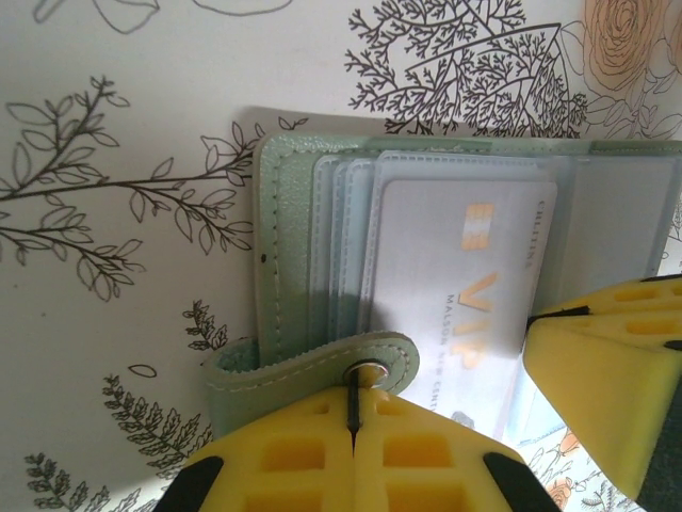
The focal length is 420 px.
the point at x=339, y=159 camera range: 0.08 m
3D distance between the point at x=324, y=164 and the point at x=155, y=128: 0.03 m
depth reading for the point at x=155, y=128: 0.07 m
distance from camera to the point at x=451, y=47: 0.09 m
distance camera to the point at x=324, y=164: 0.08 m
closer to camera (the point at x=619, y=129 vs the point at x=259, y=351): The point at x=259, y=351
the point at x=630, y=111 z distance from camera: 0.13 m
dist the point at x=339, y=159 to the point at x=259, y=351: 0.04 m
